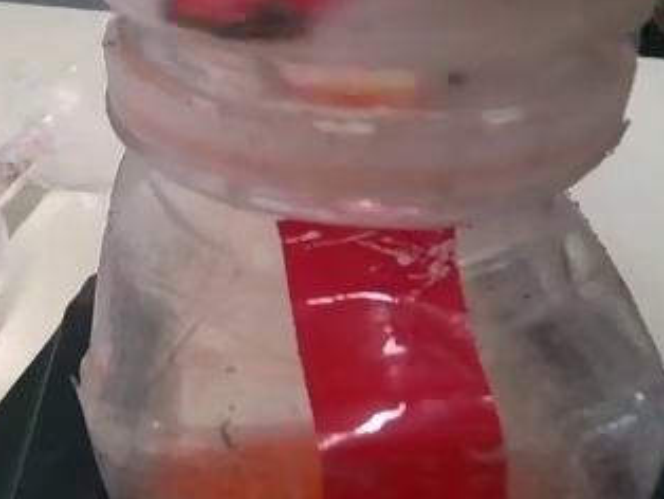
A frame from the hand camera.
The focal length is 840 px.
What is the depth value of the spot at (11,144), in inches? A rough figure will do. 13 in
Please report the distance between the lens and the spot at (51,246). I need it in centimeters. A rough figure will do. 34 cm
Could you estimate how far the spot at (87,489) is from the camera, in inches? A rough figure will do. 2 in
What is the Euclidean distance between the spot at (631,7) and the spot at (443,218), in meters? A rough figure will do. 0.02 m
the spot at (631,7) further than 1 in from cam yes
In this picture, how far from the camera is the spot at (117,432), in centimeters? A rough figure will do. 6 cm
